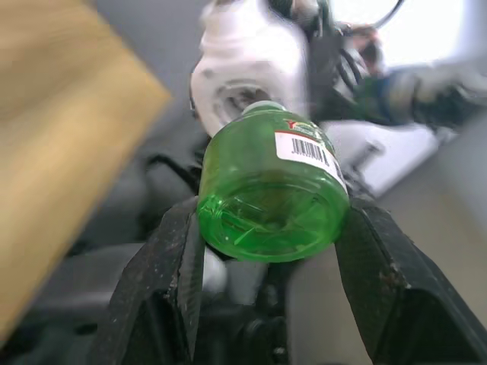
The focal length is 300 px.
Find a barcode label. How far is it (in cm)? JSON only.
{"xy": [293, 147], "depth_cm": 8.1}
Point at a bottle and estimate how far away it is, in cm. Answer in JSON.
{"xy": [272, 205], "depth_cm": 8.2}
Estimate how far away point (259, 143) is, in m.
0.083
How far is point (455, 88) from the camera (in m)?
0.243
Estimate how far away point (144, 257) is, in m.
0.067
